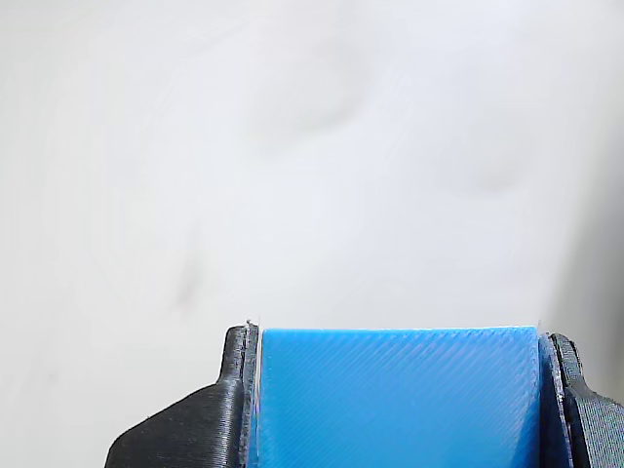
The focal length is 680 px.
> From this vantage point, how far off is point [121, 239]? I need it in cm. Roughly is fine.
From the lens, point [121, 239] is about 27 cm away.
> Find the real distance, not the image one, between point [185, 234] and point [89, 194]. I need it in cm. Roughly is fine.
The distance from point [185, 234] to point [89, 194] is 5 cm.
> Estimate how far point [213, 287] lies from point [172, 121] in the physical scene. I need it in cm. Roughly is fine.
The distance of point [172, 121] from point [213, 287] is about 8 cm.
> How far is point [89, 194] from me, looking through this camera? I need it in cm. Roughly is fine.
In camera coordinates, point [89, 194] has a depth of 27 cm.
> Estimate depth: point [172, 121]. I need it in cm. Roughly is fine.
The camera is separated from point [172, 121] by 29 cm.
